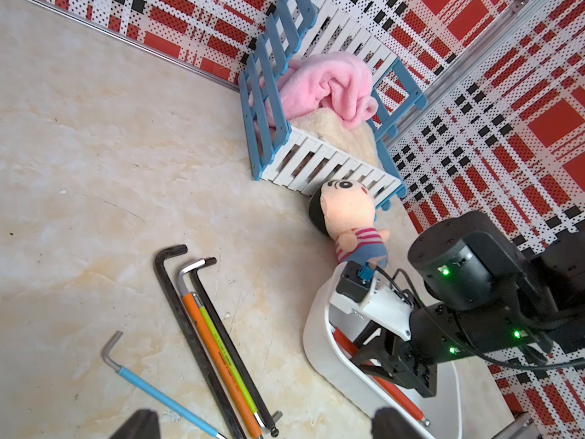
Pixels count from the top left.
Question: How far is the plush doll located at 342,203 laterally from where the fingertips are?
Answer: right 135 millimetres

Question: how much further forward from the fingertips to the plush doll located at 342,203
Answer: approximately 419 millimetres

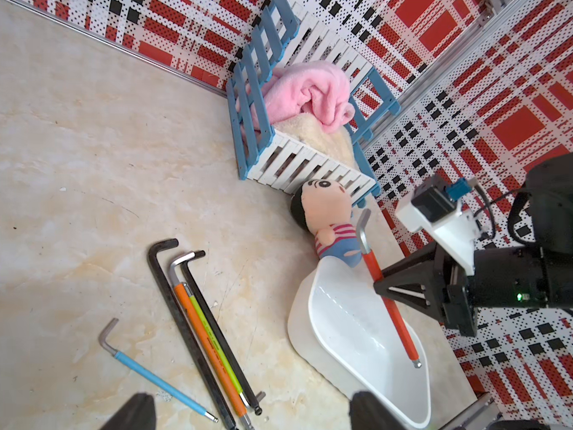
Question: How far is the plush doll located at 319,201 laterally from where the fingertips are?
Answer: right 129 millimetres

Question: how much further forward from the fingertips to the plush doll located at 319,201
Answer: approximately 420 millimetres

